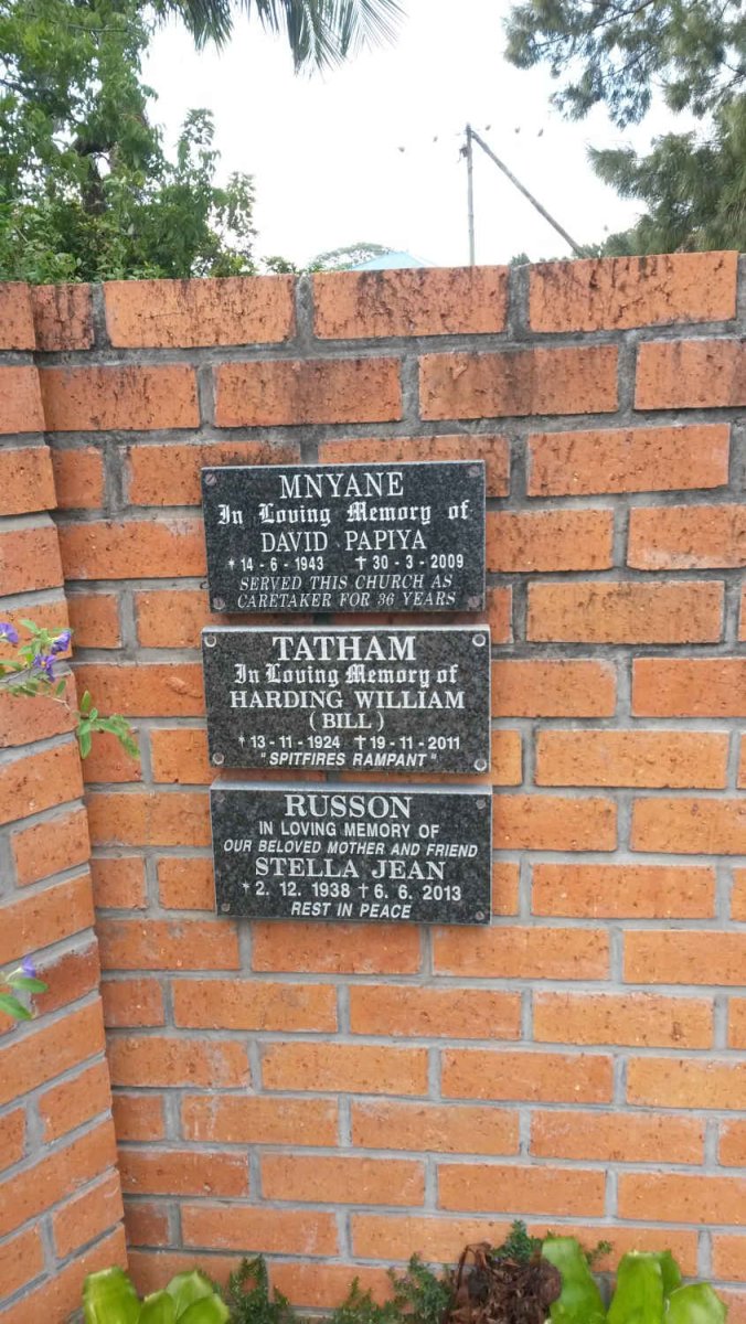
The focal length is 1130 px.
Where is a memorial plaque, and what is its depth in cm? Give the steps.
Location: (349, 700)
Edges: (205, 691), (489, 702)
Size in pixels = √((489 − 205)² + (702 − 691)²) = 284 px
Physical size ≈ 31.7 cm
Depth = focal length × physical size ÷ size in pixels = 1130 × 31.7 ÷ 284 = 126.1 cm
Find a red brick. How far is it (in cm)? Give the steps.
Location: (632, 292)
Edges: (529, 300), (735, 283)
Size in pixels = √((735 − 529)² + (300 − 283)²) = 207 px
Physical size ≈ 21.6 cm
Depth = focal length × physical size ÷ size in pixels = 1130 × 21.6 ÷ 207 = 117.9 cm
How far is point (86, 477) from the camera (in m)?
1.27
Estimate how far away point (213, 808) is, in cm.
130.3
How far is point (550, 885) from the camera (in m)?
1.30
